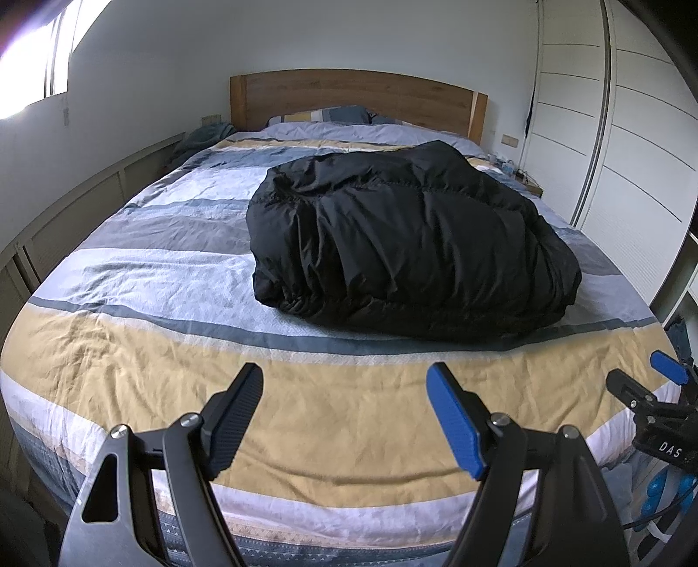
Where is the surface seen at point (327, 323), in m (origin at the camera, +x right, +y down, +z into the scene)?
(-0.022, 0.041, 0.338)

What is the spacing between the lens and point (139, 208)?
2.012 ft

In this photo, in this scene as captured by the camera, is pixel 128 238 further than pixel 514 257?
Yes

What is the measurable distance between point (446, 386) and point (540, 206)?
113.8 centimetres

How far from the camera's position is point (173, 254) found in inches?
17.31

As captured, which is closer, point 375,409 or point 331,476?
point 331,476

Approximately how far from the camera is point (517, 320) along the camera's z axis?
11.45 inches

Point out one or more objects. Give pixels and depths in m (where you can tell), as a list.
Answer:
- low panelled ledge (87, 196)
- wooden headboard (349, 94): 1.445 m
- striped bed cover (131, 349): 0.274 m

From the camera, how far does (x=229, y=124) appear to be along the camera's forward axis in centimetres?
141.0

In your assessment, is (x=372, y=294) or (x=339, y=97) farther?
(x=339, y=97)

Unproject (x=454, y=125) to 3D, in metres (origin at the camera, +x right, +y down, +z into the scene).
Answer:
(0.792, -1.202, 1.561)

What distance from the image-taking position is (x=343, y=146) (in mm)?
1208

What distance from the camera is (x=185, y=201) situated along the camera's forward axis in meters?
0.633

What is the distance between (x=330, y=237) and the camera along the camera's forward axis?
29.7cm

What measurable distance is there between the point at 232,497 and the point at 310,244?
27.7 centimetres

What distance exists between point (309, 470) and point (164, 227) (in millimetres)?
595

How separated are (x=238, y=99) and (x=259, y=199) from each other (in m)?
1.673

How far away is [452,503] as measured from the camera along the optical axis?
180mm
